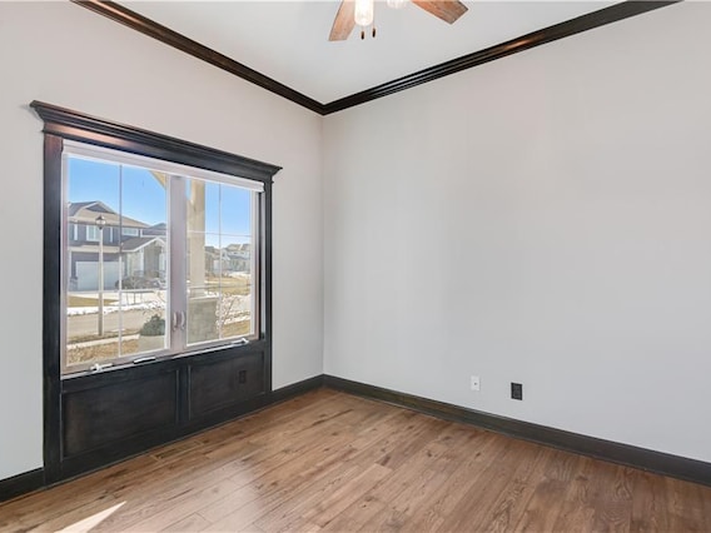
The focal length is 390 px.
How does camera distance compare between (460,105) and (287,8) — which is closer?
(287,8)

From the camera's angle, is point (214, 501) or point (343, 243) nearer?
point (214, 501)

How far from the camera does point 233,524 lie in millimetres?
1947

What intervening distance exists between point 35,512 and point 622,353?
11.7ft

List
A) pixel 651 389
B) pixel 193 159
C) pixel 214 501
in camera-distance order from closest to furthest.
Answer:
pixel 214 501
pixel 651 389
pixel 193 159

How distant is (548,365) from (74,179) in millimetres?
3443

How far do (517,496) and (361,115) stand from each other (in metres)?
3.38

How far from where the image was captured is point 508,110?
302cm

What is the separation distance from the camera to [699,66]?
2.39m

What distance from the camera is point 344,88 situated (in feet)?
12.2

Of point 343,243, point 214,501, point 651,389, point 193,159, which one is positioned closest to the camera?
point 214,501

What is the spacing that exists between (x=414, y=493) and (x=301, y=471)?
724 millimetres

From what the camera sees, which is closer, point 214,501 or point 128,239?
point 214,501

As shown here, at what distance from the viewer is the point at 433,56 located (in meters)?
3.17

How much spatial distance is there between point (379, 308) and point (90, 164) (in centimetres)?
258

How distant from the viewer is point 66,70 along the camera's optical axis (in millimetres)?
2322

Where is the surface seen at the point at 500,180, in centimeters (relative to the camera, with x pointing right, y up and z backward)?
(112, 67, -307)

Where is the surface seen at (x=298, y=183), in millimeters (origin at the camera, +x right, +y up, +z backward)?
(-581, 845, -3940)

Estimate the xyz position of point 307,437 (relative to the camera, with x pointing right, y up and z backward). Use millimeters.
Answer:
(-370, -1304, -2961)

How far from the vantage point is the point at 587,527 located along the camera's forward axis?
6.49 ft

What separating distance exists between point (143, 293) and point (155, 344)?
15.7 inches

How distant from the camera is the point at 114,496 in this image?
2165 mm

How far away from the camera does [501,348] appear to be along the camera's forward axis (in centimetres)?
306
